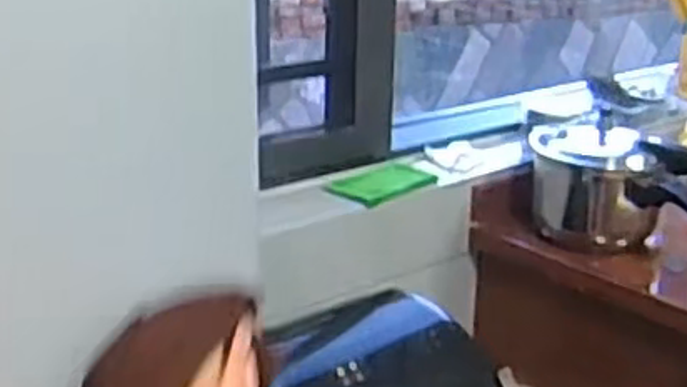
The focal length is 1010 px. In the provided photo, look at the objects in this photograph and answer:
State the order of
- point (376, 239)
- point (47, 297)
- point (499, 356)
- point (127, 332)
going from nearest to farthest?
point (127, 332)
point (47, 297)
point (376, 239)
point (499, 356)

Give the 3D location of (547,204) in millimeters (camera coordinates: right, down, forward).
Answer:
(307, 16, 1500)

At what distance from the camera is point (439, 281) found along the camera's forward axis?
1.54 metres

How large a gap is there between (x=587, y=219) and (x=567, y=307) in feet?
0.57

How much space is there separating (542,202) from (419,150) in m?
0.21

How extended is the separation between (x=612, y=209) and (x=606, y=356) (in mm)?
256

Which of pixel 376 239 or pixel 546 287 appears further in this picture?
pixel 546 287

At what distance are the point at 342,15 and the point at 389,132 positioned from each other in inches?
8.08

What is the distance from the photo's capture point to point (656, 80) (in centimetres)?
188.9

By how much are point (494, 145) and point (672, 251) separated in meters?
0.77

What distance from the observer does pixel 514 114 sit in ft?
5.54

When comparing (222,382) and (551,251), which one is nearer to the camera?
(222,382)

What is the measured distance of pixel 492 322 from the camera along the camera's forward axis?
168.7cm

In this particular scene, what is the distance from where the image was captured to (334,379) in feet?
4.13

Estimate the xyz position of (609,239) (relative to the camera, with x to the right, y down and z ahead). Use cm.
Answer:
(39.3, 6.8, 146.9)

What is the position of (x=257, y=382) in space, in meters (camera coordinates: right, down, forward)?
(-0.045, 0.099, 0.532)

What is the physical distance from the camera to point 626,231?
1.45 metres

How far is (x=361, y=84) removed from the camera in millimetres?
1470

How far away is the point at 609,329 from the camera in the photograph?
60.12 inches

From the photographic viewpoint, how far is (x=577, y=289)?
5.019 feet

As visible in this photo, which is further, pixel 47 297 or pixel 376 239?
pixel 376 239

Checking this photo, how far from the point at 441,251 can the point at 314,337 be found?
293 mm

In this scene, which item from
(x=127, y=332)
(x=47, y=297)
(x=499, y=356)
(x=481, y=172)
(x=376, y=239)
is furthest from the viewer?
(x=499, y=356)
